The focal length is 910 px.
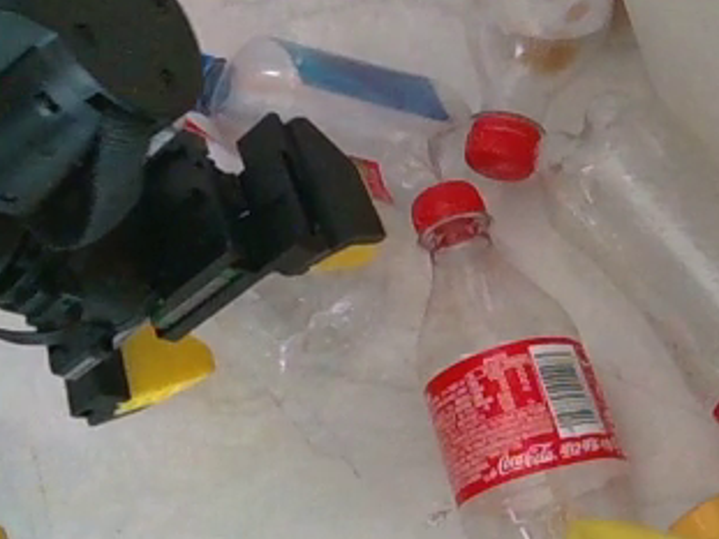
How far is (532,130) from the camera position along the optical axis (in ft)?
1.245

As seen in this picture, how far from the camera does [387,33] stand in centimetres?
47.0

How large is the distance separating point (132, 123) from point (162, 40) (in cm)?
2.8

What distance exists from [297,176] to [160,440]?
0.572 ft

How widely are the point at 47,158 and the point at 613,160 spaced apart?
0.722 ft

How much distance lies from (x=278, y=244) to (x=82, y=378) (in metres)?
0.115

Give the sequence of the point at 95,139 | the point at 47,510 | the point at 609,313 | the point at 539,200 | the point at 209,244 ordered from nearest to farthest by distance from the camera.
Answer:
1. the point at 95,139
2. the point at 209,244
3. the point at 609,313
4. the point at 539,200
5. the point at 47,510

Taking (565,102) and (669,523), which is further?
(565,102)

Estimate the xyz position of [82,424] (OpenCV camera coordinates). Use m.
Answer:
(-0.141, 0.079, 0.453)

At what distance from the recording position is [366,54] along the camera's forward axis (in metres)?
0.470

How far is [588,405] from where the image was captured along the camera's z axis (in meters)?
0.322

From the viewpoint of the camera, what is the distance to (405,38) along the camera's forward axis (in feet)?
1.526

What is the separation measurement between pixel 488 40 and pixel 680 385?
0.577ft

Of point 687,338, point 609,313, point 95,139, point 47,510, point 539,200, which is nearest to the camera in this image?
point 95,139

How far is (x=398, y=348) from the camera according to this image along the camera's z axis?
15.99 inches

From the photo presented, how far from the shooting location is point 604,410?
0.329 metres

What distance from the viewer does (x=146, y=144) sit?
0.754ft

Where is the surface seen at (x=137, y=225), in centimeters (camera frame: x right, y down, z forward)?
(-7.6, -1.5, 30.6)

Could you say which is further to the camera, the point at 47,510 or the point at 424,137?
the point at 47,510

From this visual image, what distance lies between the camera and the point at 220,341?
0.440 metres

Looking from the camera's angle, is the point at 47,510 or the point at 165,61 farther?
the point at 47,510

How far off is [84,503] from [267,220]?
206 mm

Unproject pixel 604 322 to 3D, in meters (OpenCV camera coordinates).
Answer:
(0.098, 0.021, 0.378)
